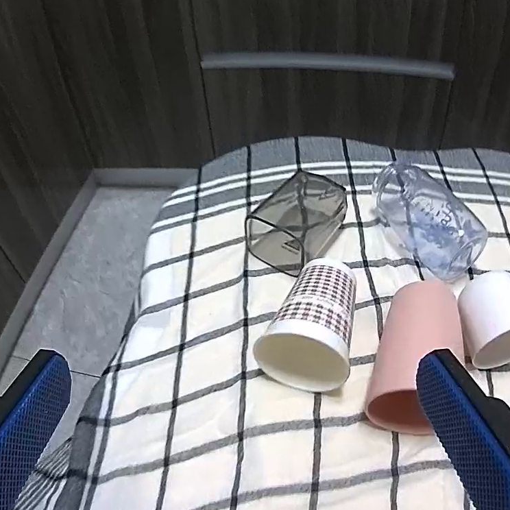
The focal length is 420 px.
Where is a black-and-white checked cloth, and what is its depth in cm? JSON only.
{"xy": [248, 487], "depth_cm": 27.1}
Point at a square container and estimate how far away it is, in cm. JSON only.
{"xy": [296, 223], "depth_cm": 38.2}
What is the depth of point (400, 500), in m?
0.25
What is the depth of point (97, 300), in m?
1.03
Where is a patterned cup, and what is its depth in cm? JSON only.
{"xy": [309, 324], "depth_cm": 29.1}
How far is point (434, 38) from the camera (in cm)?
79.5
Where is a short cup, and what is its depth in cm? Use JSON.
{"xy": [498, 320], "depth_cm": 28.3}
